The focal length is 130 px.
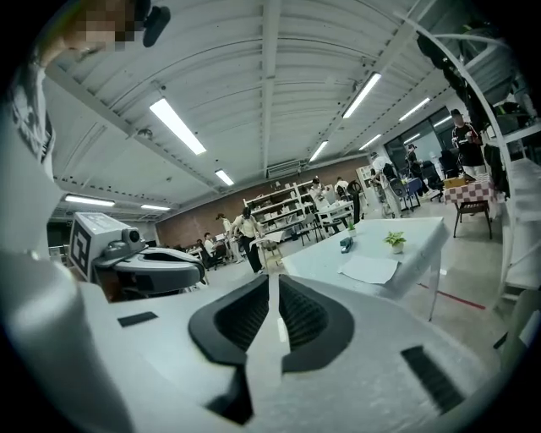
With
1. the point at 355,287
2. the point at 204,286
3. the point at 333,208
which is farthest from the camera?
the point at 333,208

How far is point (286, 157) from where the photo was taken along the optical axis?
4.42 metres

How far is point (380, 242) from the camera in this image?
0.51 meters

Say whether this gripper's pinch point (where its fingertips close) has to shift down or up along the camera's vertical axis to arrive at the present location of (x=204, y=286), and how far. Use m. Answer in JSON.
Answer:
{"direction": "down", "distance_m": 1.415}

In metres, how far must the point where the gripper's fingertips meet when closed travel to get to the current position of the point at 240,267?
3.61

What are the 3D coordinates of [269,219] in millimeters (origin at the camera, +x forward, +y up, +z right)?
(4646, -247, -93)

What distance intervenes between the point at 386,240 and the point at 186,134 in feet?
7.49

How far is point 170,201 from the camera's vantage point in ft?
13.61

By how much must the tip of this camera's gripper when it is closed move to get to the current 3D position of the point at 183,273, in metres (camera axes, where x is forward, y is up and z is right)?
(0.012, -0.015, -0.092)

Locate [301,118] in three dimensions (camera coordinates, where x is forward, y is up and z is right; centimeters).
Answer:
(251.3, 216.9, 68.2)

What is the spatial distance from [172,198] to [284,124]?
450.7cm

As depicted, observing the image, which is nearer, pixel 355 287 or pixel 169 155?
pixel 355 287

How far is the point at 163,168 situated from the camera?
7.907ft

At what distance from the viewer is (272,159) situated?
422.2 centimetres

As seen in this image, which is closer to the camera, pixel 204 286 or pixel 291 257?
pixel 291 257

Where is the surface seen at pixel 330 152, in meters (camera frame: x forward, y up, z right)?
(4.626, 2.438, 2.364)

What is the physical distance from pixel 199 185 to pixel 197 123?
2.73 metres

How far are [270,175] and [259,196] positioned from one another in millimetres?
904

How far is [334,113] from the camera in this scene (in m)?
2.51

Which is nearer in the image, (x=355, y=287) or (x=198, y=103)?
(x=355, y=287)

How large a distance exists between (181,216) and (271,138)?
4.49 m

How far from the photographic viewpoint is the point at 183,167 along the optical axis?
2627mm

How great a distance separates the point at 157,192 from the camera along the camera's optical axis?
10.509 ft

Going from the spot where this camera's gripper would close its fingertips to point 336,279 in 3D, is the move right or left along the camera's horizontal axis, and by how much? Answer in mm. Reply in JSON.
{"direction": "right", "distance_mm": 250}

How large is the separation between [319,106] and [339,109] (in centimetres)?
66.0

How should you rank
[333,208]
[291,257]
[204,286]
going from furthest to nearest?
[333,208]
[204,286]
[291,257]

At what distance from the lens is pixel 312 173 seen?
4.70 metres
